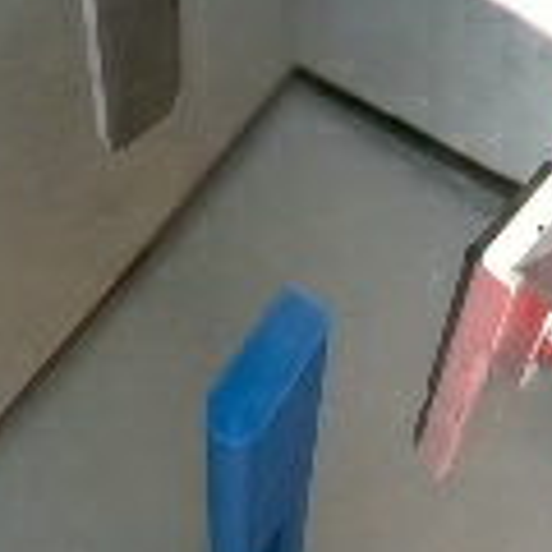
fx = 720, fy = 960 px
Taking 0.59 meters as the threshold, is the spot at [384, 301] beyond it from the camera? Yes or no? no
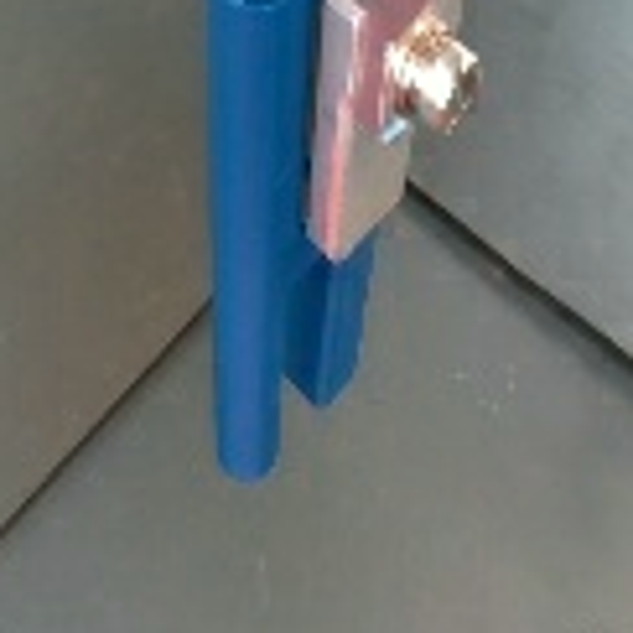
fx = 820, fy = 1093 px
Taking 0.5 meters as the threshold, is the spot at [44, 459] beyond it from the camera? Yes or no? no
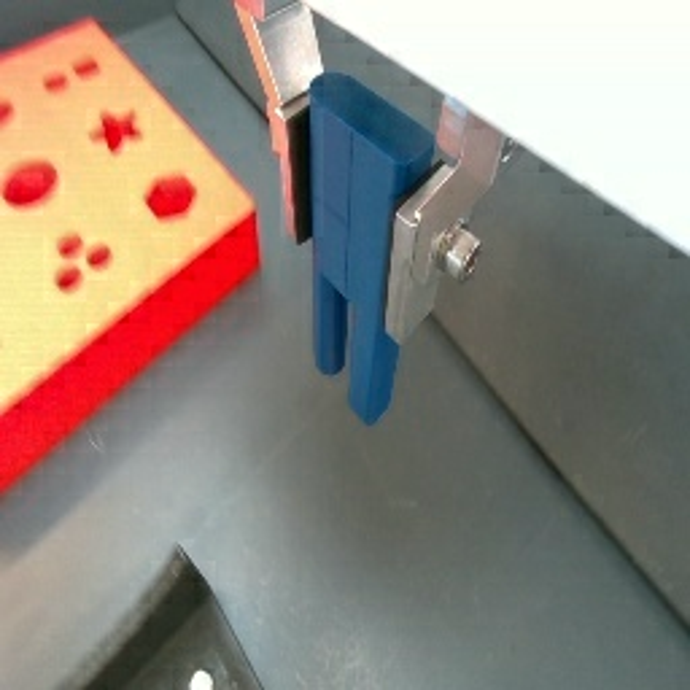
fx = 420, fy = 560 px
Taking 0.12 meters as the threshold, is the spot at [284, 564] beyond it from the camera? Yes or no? yes
